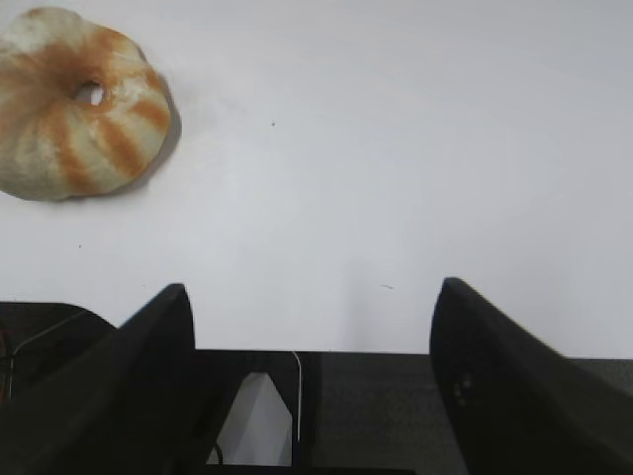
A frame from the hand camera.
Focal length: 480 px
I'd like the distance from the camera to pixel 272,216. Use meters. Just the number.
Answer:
0.267
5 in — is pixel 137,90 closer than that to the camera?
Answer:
no
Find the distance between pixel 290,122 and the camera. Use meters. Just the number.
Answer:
0.270
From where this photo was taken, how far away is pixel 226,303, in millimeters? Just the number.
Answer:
264
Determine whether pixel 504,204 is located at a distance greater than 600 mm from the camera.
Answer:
no
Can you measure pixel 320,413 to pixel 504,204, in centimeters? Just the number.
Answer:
82.7
